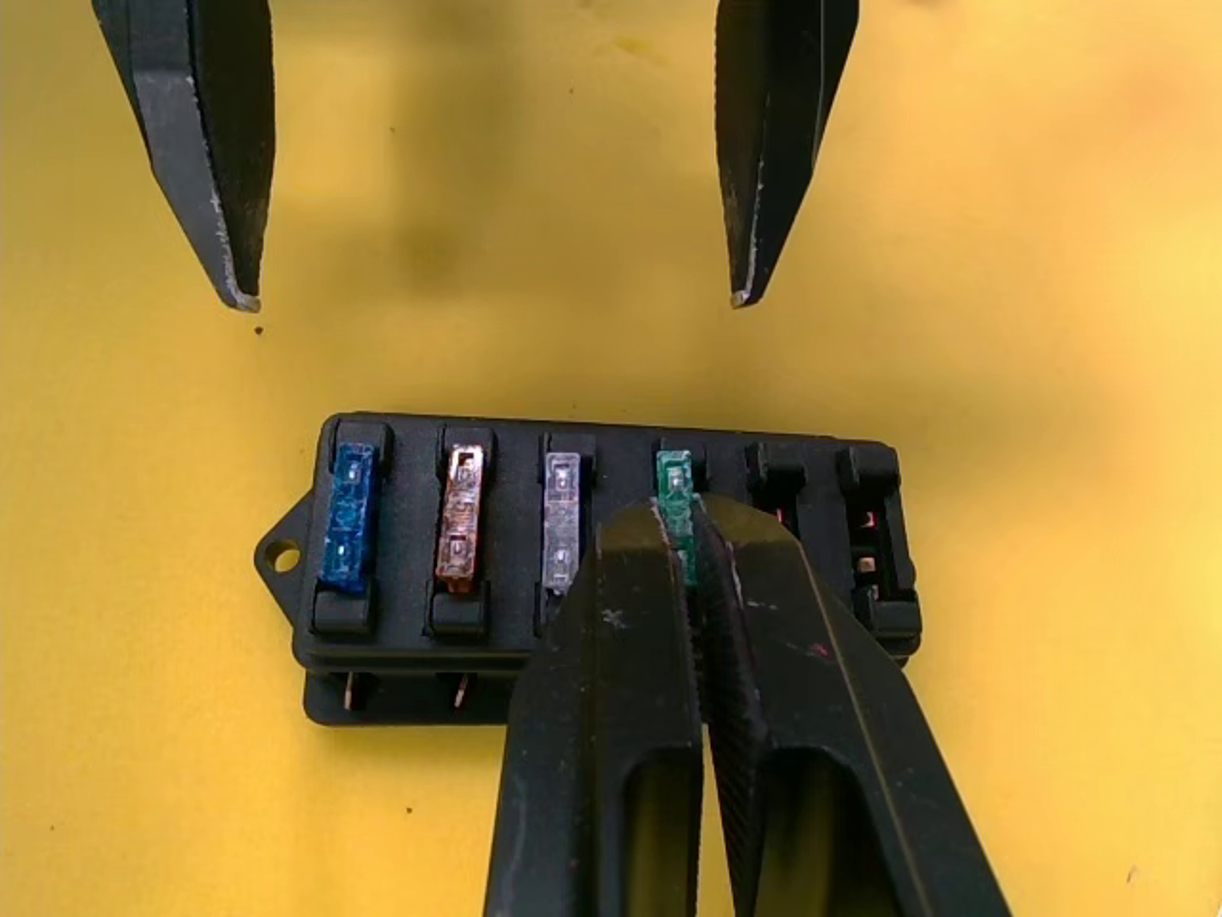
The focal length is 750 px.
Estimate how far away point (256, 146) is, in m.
0.114
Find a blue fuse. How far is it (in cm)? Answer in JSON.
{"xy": [350, 516], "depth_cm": 10.8}
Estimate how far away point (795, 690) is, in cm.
6.1
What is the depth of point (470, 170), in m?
0.161
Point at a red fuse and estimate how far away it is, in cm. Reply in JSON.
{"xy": [464, 482], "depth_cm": 11.3}
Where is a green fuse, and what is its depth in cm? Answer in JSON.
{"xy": [673, 482], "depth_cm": 11.4}
